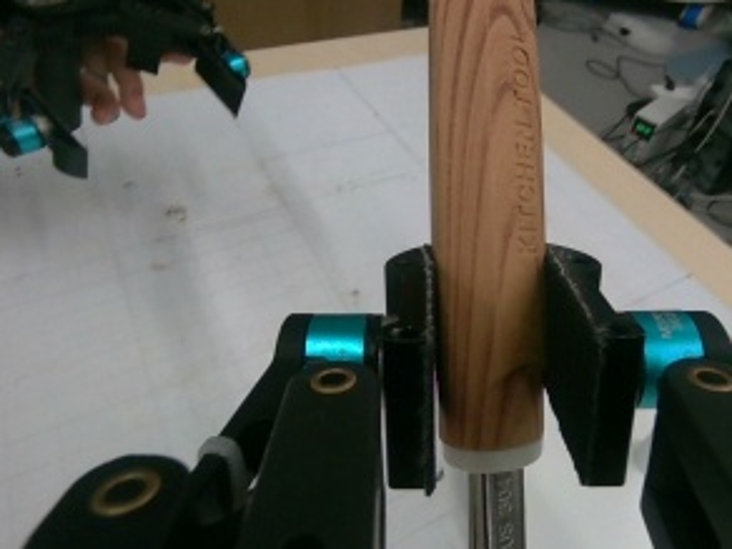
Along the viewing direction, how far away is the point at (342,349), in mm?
79
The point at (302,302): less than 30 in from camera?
Yes.
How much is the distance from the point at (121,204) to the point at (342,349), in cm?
40.4
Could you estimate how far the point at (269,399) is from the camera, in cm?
7.4
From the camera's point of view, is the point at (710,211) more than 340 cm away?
No.
